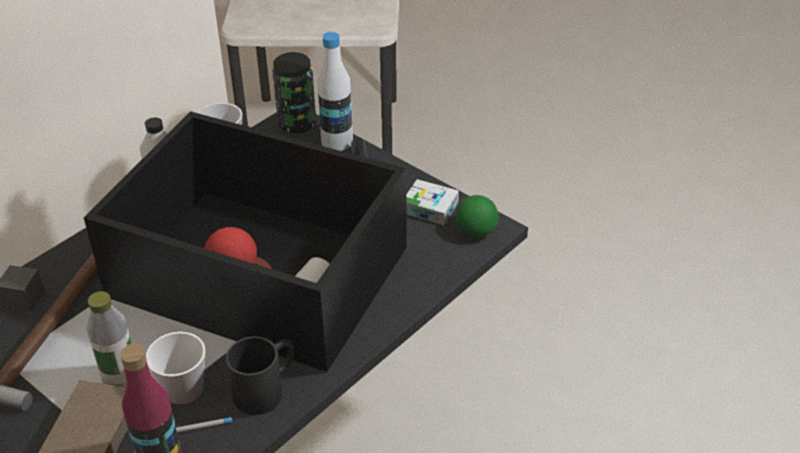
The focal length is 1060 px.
The ball — depth (m)? No need to be exact. Answer: Its depth is about 1.8 m.
is the ball thinner than 0.16 m across
Reply YES or NO. Answer: YES
